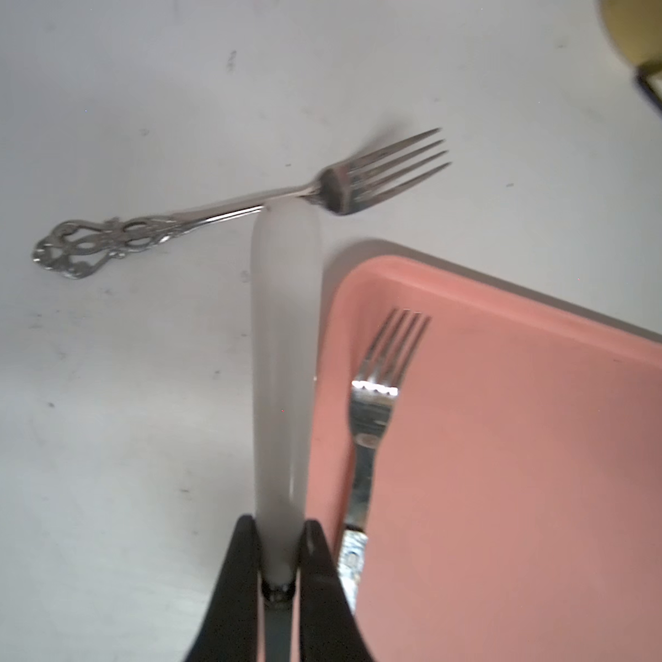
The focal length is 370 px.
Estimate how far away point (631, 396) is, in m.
0.229
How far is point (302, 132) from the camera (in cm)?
20.4
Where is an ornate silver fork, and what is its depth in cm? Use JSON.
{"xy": [217, 214], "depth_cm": 18.9}
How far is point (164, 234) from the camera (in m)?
0.182
